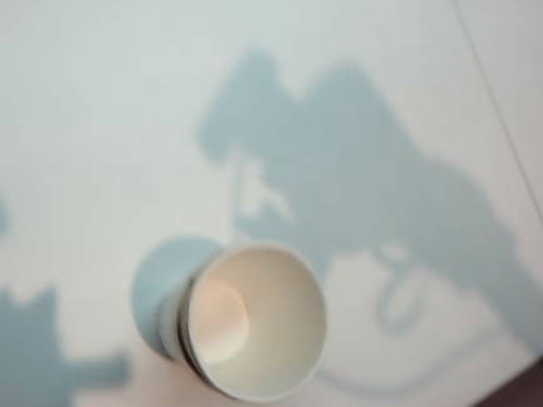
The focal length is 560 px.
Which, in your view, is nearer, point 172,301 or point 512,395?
point 172,301

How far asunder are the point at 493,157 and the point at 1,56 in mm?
396

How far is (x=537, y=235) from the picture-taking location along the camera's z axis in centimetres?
51.1

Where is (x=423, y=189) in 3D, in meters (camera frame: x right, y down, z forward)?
(0.122, -0.011, 0.468)

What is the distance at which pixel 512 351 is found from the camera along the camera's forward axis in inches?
18.65

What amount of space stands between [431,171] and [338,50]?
12.4cm

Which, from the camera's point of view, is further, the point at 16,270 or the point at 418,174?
the point at 418,174

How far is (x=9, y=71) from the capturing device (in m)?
0.345

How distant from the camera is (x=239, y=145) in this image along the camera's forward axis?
0.404 m

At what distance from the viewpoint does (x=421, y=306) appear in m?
0.445

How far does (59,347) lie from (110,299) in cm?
4.1

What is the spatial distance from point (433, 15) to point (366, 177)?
168 mm

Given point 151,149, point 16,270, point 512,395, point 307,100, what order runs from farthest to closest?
1. point 512,395
2. point 307,100
3. point 151,149
4. point 16,270

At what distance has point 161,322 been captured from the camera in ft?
1.108

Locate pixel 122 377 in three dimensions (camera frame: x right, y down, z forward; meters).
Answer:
(-0.091, 0.107, 0.342)

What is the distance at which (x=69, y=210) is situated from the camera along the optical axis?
0.346 metres

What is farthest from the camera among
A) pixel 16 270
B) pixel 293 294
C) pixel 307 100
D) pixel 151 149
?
pixel 307 100

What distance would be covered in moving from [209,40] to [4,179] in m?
0.172

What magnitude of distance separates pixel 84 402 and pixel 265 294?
0.420ft

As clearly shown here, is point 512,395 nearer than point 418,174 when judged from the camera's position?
No

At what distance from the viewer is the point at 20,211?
1.095 ft

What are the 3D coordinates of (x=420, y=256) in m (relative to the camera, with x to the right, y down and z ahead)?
(0.116, 0.042, 0.454)

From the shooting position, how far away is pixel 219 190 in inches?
15.40
